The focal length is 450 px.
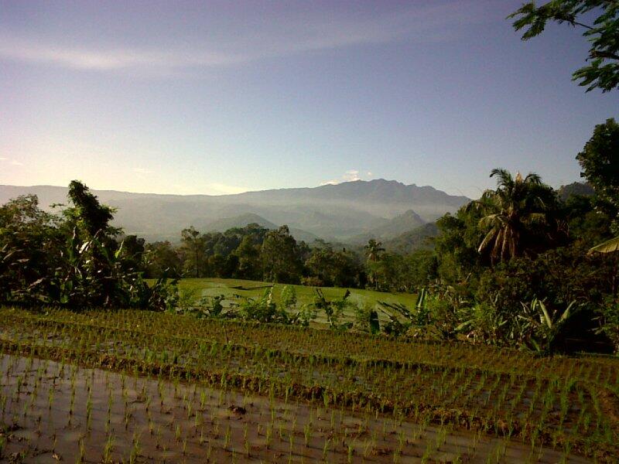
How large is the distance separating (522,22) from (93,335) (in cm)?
993

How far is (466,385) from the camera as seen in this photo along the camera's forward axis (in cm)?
619

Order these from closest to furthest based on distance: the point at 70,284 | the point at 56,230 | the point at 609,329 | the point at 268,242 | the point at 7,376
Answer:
the point at 7,376 < the point at 609,329 < the point at 70,284 < the point at 56,230 < the point at 268,242

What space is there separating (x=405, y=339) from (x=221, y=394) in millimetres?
4896

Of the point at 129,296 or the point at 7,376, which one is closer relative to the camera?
the point at 7,376

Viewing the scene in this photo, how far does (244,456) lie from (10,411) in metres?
2.54

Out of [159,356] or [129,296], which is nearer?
[159,356]

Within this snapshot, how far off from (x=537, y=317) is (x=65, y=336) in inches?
371

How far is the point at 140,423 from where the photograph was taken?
443 cm

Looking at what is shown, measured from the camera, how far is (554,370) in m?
7.32

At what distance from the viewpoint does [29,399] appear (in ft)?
16.1

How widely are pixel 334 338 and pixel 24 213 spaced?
28721 mm

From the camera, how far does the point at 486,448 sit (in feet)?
14.1

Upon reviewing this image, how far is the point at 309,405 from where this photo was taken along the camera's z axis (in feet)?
17.1

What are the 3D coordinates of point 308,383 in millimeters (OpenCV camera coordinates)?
(-15, 1998, 5961)

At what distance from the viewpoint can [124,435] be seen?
413cm

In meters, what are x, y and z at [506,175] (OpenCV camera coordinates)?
(10.50, -2.99, 24.06)

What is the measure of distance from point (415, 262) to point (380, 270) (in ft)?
22.6

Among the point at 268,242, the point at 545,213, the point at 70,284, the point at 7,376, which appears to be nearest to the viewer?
the point at 7,376

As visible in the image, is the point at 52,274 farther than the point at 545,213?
No

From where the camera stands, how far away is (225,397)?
5.35 meters

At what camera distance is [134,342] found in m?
7.64

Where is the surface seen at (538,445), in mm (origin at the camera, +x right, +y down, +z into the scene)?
(2264, 2104, 4453)
